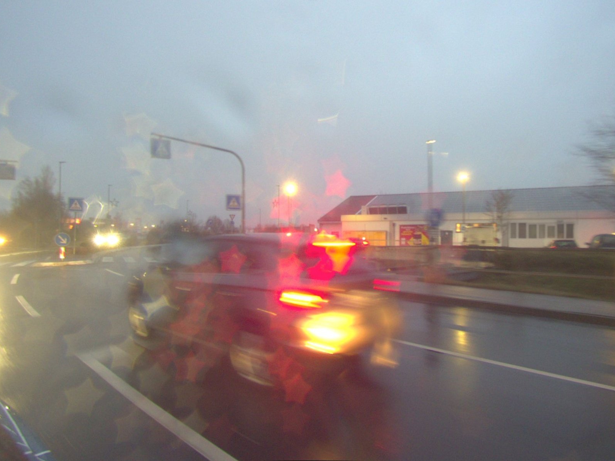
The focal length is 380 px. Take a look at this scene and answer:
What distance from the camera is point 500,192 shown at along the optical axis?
94.4ft

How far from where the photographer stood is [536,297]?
922 cm

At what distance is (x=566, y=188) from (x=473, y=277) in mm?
5182

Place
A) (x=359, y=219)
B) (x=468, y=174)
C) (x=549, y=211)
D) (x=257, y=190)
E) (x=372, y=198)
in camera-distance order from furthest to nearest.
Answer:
(x=372, y=198) → (x=359, y=219) → (x=549, y=211) → (x=257, y=190) → (x=468, y=174)

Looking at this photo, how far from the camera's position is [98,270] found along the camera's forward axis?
1829 centimetres

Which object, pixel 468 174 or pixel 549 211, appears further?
pixel 549 211

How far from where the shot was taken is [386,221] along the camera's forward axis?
4560 cm

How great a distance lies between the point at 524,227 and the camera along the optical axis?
128 ft

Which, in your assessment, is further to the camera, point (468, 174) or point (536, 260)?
point (536, 260)

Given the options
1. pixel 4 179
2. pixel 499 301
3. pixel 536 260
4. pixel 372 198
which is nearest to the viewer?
pixel 499 301

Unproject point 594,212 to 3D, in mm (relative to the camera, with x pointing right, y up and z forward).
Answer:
(27448, 1702, 36116)

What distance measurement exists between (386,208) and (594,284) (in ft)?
113

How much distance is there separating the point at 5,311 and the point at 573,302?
11928mm

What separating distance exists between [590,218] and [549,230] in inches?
138

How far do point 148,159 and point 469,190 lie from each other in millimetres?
13889

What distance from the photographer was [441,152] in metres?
11.6

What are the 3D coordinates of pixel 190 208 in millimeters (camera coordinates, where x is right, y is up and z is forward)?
(-11911, 2251, 39421)

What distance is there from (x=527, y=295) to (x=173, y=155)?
50.8 feet

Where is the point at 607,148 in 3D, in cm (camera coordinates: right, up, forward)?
(1042, 277, 1308)

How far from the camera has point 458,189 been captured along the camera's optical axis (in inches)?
451

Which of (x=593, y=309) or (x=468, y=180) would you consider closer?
(x=593, y=309)

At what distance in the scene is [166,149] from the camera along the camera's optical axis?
18.1 meters

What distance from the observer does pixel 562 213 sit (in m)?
37.2
